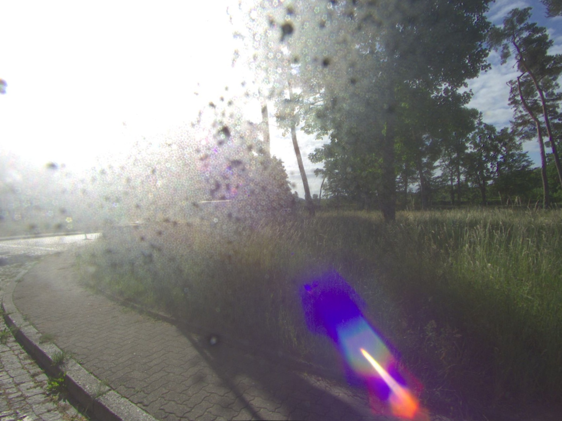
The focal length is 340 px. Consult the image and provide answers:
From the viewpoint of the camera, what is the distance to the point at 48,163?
47628mm

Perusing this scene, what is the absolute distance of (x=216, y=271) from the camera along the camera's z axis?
612cm

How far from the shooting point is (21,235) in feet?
70.4

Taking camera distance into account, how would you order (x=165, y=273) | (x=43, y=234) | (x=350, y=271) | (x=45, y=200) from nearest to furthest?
(x=350, y=271) < (x=165, y=273) < (x=43, y=234) < (x=45, y=200)

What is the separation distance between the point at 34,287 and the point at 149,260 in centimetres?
281

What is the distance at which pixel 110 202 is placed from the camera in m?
43.8

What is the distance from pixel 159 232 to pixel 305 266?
396 cm

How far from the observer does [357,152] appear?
55.9 feet

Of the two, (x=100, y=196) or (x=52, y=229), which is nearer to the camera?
(x=52, y=229)

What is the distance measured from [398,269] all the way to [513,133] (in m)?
51.9

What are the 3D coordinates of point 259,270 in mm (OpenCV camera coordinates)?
(-320, 842, 4999)

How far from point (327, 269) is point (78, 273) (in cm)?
641

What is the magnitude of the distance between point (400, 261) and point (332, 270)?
1.39m

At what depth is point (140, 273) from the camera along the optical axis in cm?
585

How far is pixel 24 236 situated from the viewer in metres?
21.4

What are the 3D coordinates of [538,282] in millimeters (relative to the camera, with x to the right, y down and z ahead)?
(2494, 676, 3452)

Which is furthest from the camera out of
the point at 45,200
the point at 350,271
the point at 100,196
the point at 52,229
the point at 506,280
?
the point at 45,200

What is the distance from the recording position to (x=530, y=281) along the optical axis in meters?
3.28

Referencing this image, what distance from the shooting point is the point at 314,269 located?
14.5 ft

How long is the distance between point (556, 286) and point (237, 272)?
394cm

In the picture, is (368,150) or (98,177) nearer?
(368,150)

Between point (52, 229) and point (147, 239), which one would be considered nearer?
point (147, 239)

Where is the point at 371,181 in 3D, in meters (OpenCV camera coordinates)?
(4.89, -1.51, 18.95)
